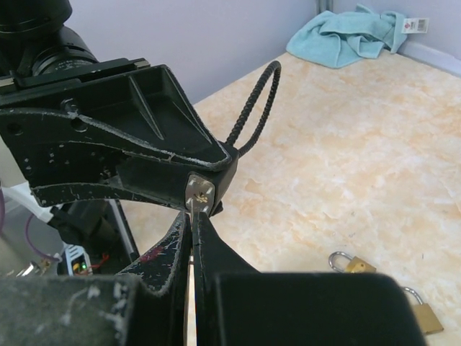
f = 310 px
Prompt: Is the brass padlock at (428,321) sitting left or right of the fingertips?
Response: right

